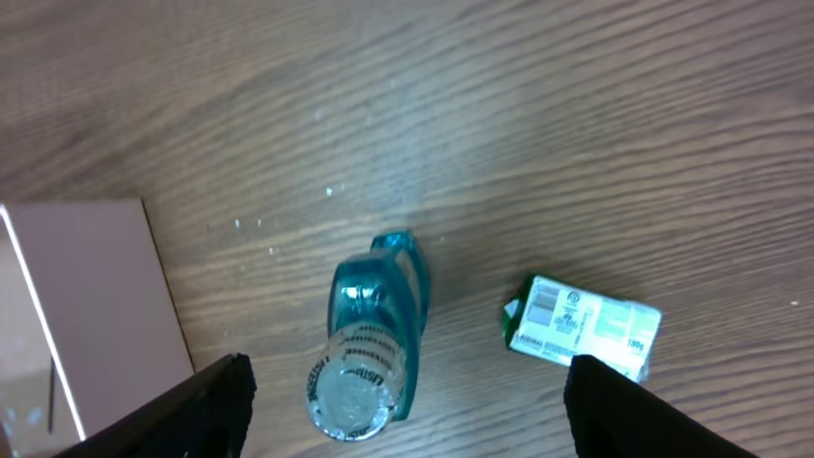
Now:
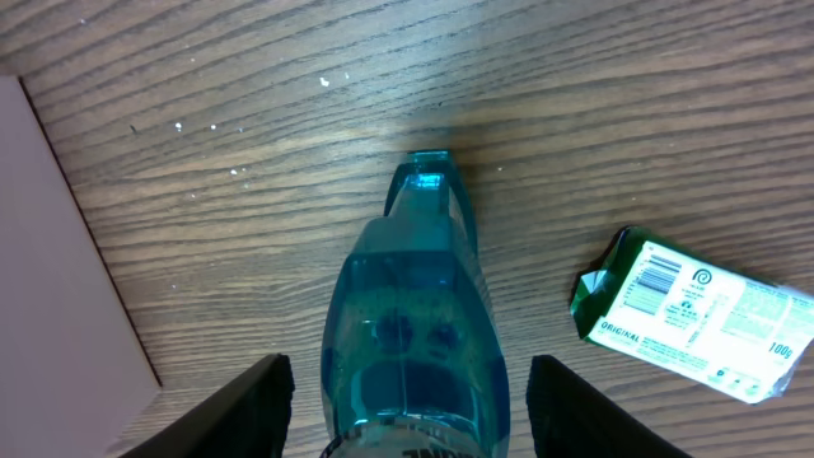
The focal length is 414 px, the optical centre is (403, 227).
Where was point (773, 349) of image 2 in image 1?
[630, 344]
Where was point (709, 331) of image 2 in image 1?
[586, 334]
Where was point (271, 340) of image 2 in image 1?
[293, 371]
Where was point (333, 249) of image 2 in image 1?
hidden
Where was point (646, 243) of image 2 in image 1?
[536, 277]
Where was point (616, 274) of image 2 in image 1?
[522, 301]
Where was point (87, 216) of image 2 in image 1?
[171, 286]
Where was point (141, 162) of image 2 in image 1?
[211, 247]
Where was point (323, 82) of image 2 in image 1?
[328, 190]
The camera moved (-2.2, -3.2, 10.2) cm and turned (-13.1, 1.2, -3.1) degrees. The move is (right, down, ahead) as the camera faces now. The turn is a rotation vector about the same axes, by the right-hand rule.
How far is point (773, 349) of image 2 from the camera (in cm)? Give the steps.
Match in image 1: (630, 344)
Lens distortion: small
Corrected for the turn = (630, 344) rotated by (13.1, -1.2, 3.1) degrees = (606, 257)
Disparity in x = 606 - 773 = -167 px
Pixels from centre = 606 - 403 = 203 px
Depth = (focal length × move right - pixels from centre × move ahead) / disparity = (414 × (-2.2) - 203 × 10.2) / (-167) = (-910.8 - 2070.6) / (-167) = -2981.4 / (-167) = 17.9 cm
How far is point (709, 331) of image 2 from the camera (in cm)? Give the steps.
Match in image 1: (586, 334)
Lens distortion: small
Corrected for the turn = (586, 334) rotated by (13.1, -1.2, 3.1) degrees = (566, 246)
Disparity in x = 566 - 709 = -143 px
Pixels from centre = 566 - 403 = 163 px
Depth = (focal length × move right - pixels from centre × move ahead) / disparity = (414 × (-2.2) - 163 × 10.2) / (-143) = (-910.8 - 1662.6) / (-143) = -2573.4 / (-143) = 18.0 cm
